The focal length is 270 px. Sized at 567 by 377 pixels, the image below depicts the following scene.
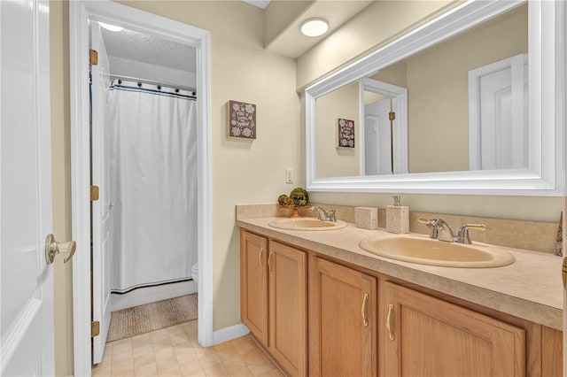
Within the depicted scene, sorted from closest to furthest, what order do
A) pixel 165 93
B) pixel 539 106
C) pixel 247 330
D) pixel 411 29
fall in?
pixel 539 106 → pixel 411 29 → pixel 247 330 → pixel 165 93

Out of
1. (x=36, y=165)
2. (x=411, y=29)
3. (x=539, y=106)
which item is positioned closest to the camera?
(x=36, y=165)

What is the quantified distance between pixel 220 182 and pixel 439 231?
1.36 metres

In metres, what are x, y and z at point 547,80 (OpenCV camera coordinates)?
(0.92, -0.38, 0.96)

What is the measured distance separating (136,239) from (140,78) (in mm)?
1598

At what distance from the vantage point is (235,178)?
1.98 m

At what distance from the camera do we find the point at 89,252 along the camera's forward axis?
1525 mm

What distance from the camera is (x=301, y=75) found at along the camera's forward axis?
2207 millimetres

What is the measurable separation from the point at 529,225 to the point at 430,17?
39.4 inches

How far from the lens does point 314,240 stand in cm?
121

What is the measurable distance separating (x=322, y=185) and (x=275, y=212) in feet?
1.35

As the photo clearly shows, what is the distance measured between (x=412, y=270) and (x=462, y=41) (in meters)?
1.08

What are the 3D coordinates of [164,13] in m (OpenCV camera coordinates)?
(-0.76, -1.11, 1.74)

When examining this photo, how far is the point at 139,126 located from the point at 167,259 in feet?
4.36

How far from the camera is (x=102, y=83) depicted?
1742mm

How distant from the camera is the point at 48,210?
667mm

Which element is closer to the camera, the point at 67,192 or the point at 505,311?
the point at 505,311

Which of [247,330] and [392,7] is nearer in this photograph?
[392,7]

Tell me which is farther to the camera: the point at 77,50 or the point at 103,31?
the point at 103,31

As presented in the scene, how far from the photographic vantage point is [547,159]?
967mm

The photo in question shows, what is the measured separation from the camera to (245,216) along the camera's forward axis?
6.58 feet

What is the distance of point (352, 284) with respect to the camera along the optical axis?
3.39 feet

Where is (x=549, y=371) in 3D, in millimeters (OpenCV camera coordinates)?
(558, 383, 575)
